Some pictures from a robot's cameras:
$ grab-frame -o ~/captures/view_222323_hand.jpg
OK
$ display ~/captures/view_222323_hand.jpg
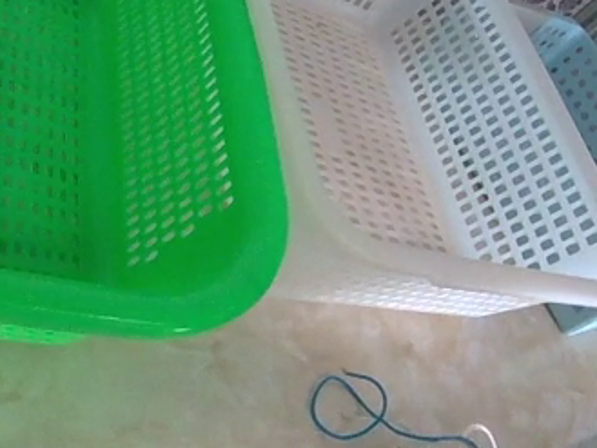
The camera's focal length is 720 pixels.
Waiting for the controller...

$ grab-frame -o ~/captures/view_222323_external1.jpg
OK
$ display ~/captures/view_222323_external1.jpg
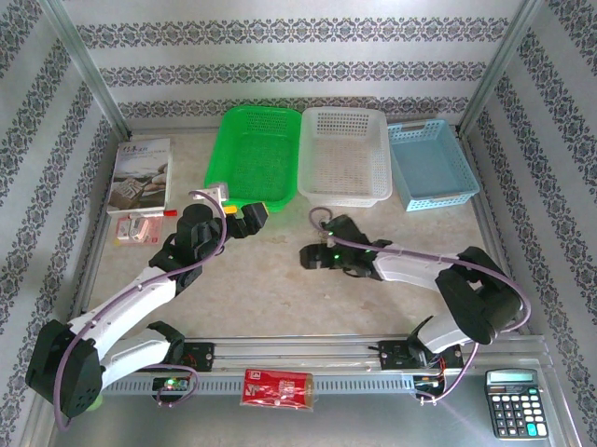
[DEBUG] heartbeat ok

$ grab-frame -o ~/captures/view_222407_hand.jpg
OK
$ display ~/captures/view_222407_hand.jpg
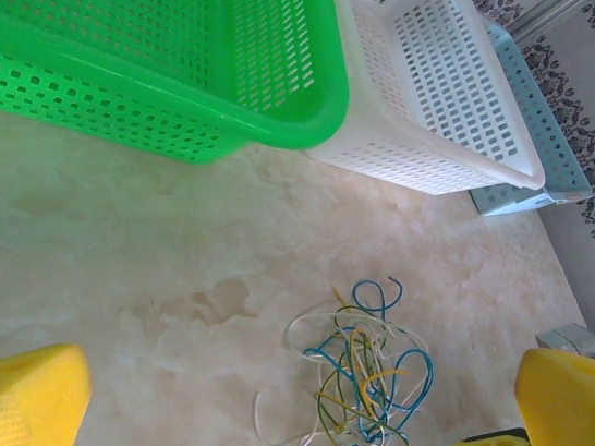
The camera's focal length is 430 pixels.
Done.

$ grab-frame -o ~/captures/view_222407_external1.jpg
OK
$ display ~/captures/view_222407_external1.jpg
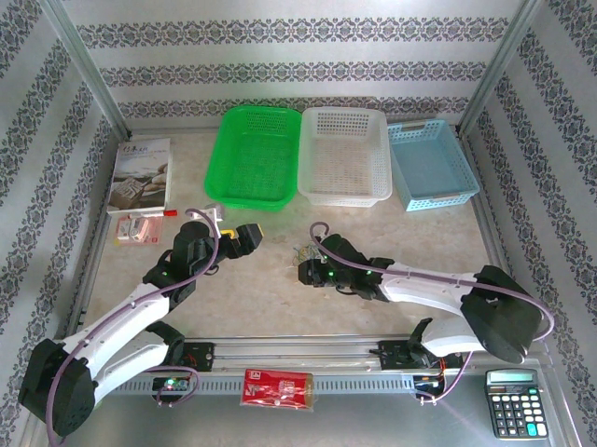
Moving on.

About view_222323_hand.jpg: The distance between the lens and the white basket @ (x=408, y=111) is 56.3 cm.
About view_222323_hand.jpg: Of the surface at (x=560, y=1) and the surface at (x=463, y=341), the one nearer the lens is the surface at (x=463, y=341).
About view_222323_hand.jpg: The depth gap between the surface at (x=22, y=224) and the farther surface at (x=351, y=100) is 21.0 cm.
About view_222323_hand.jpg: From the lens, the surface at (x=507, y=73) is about 51.9 cm away.
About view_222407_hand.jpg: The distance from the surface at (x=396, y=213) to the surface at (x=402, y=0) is 31.4 cm.
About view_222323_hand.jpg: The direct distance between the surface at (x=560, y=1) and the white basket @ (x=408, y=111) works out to 35.6 cm.
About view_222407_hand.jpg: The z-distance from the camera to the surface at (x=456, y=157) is 30.5 cm.
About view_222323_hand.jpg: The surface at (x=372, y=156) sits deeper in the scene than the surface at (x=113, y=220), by 16.7 cm.
